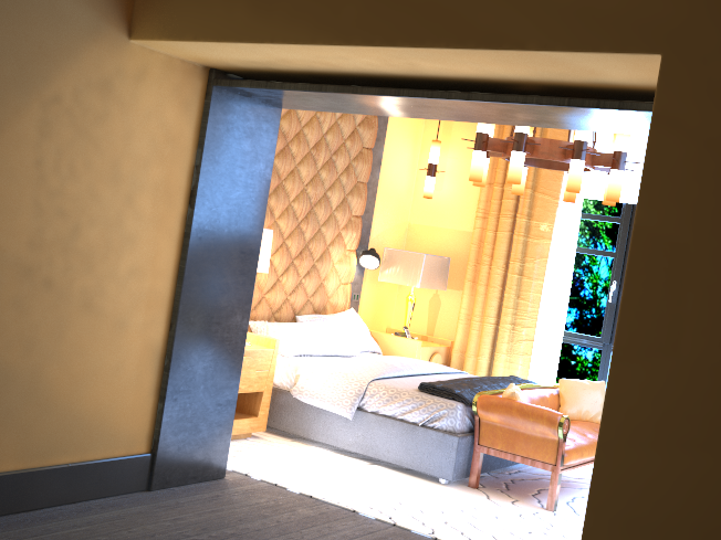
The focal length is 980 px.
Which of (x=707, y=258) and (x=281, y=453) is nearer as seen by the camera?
(x=707, y=258)

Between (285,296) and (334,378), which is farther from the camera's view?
(285,296)

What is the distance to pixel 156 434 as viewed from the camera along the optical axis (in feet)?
16.6

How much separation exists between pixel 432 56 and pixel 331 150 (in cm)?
413

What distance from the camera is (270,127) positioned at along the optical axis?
5424 millimetres

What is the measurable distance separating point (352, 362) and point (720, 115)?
4196mm

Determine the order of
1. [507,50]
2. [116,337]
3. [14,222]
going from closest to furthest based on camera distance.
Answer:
[507,50] → [14,222] → [116,337]

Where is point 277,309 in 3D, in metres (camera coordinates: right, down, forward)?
(-0.65, 0.31, 7.64)

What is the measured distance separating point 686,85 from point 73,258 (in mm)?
2748

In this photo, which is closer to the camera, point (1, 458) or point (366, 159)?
point (1, 458)

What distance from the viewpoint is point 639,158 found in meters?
8.31

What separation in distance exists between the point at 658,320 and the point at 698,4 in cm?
102

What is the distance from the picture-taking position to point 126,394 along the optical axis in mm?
4868

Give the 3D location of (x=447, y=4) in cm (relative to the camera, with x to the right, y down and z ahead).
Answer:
(32, -99, 365)

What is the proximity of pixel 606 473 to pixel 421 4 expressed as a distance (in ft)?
6.03

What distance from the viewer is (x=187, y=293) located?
199 inches

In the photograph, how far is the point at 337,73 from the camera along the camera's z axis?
4.56 metres

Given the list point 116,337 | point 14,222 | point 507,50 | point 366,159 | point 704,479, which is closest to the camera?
point 704,479

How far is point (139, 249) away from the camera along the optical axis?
4.80 meters

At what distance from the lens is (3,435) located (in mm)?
4289

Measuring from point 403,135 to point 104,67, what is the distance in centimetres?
476

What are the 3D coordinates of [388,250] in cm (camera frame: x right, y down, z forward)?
(25, -17, 855)

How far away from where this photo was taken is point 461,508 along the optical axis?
566 cm
